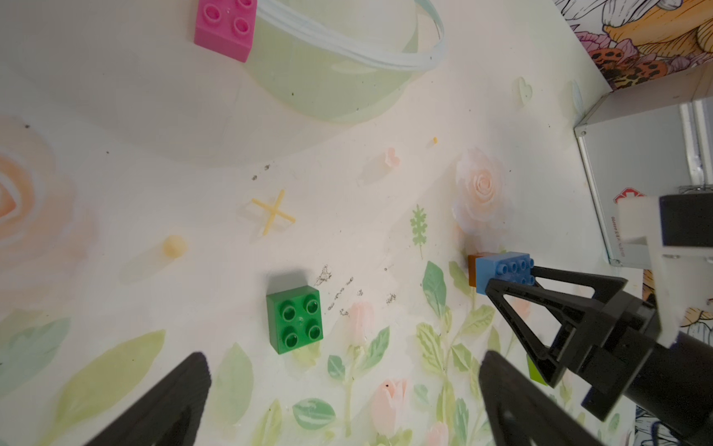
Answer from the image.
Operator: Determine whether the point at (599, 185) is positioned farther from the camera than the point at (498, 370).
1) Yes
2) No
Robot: 1
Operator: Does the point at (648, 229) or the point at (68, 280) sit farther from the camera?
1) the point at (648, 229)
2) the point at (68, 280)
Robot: 1
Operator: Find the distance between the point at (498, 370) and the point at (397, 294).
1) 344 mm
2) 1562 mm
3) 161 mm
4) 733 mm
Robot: 3
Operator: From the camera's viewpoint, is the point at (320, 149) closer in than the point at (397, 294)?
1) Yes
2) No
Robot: 1
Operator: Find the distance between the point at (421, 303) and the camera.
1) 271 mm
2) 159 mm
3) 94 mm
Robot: 1
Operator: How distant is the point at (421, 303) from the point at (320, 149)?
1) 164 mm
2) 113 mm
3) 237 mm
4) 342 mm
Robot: 1
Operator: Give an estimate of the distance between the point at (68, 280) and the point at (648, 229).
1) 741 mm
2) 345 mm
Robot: 2
